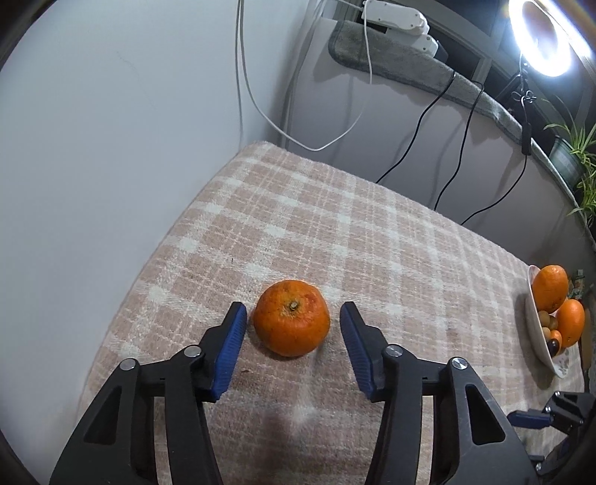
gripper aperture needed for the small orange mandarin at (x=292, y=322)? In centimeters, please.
about 3.7 cm
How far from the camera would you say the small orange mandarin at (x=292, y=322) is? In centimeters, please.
about 9.9 cm
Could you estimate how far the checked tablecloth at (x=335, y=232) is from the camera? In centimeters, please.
about 18.2 cm
